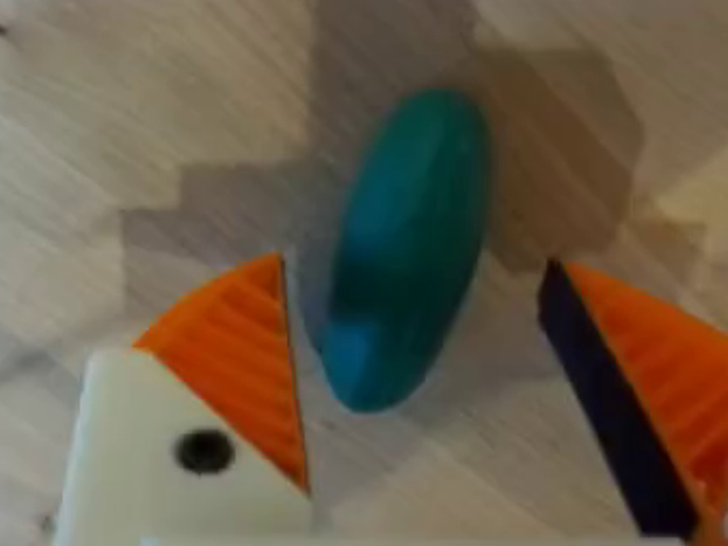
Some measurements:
1. How far is the vegetable at (409, 249) from the spot at pixel (104, 89)? Answer in inches.
3.1
2. Does the camera see the vegetable at (409, 249) at a greater distance than the spot at pixel (50, 396)? Return a boolean.
false
3. How far into the scene is the spot at pixel (506, 275), counting from the camera? Answer in inches.
8.7
4. What's the z-distance of the spot at pixel (104, 89) from the camera? Answer in inches.
6.9
5. What distance separates the spot at pixel (139, 139) from the camera? Answer in inches.
7.2
